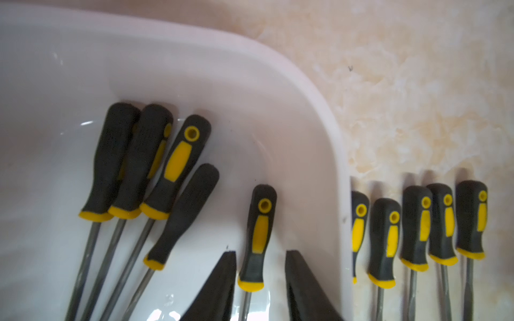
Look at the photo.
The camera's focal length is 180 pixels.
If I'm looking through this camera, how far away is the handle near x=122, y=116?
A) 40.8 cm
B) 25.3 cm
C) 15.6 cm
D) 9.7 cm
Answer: D
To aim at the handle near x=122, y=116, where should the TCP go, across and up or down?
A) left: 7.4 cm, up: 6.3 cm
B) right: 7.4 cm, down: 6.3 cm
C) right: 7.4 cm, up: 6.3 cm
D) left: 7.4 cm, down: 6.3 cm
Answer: A
